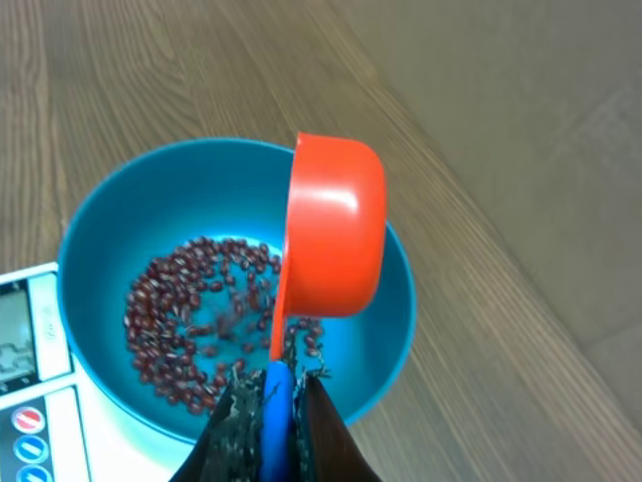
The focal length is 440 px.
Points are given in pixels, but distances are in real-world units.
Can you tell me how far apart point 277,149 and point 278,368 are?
18.6 cm

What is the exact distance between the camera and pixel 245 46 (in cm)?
50.0

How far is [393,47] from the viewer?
0.529m

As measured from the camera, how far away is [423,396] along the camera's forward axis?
307 millimetres

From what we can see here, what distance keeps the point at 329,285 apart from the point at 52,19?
472mm

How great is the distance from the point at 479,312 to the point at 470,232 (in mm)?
89

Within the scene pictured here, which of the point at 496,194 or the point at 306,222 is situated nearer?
the point at 306,222

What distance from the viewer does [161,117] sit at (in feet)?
1.273

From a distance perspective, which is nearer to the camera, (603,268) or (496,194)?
(603,268)

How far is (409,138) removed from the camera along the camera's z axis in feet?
1.600

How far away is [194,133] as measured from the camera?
38.9cm

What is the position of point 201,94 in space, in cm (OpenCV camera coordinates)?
(-12.0, -14.6, 42.5)

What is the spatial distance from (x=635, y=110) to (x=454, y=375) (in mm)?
229

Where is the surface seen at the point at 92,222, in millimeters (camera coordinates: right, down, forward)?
(-110, -9, 201)

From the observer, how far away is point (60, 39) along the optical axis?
41.0cm

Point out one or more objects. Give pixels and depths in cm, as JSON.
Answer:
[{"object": "scoop", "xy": [332, 229], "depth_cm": 12.4}, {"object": "beans", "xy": [193, 328], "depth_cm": 23.9}]

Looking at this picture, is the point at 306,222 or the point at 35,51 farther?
the point at 35,51

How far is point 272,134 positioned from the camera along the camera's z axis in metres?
0.422
